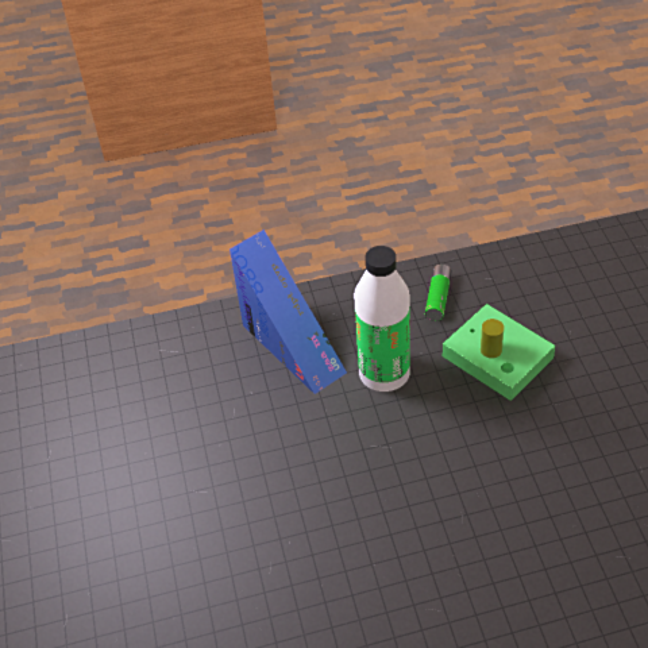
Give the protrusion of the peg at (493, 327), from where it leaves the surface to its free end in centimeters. 3.7 centimeters.
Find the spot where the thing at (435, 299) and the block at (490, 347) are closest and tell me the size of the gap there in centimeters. 3.1 centimeters.
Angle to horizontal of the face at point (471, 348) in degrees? 0°.
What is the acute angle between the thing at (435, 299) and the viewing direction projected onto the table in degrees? 16°.
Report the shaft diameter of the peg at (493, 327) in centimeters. 2.4 centimeters.
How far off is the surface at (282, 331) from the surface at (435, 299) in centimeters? 18.1 centimeters.
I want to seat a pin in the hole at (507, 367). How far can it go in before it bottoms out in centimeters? 0.9 centimeters.
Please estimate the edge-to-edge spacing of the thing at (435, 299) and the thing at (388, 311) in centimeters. 5.9 centimeters.
